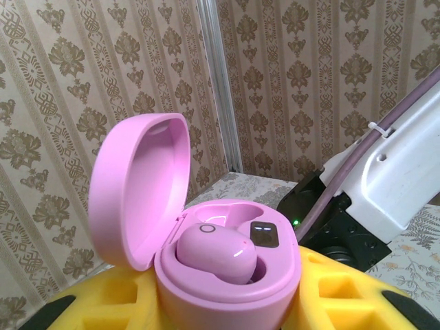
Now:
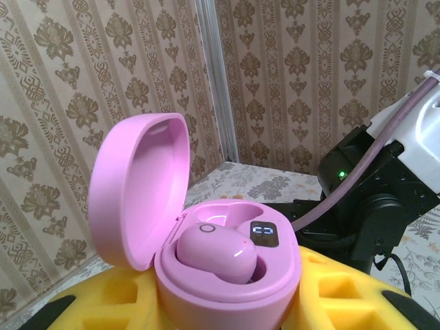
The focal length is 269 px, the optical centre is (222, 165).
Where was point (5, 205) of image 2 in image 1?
[17, 215]
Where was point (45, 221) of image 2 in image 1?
[54, 231]
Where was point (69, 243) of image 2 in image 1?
[78, 252]
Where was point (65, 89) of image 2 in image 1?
[76, 104]
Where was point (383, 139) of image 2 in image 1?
moved
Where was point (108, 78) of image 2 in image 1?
[116, 93]
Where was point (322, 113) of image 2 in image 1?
[324, 124]
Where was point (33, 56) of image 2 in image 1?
[47, 74]
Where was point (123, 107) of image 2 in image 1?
hidden
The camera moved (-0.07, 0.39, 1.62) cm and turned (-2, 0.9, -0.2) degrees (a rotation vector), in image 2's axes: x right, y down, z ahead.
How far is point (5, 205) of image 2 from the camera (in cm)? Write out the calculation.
Same point in image 1: (17, 215)
Lens distortion: small
Corrected for the turn = (17, 215) rotated by (2, -0.9, 0.2) degrees = (11, 205)
Shift in x = 11 - 5 = 6 px, too small to triangulate
Depth by eye: about 47.0 cm
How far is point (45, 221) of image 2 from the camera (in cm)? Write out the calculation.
Same point in image 1: (54, 231)
Lens distortion: small
Corrected for the turn = (54, 231) rotated by (2, -0.9, 0.2) degrees = (49, 221)
Shift in x = 49 - 45 = 4 px, too small to triangulate
Depth by eye: about 52.3 cm
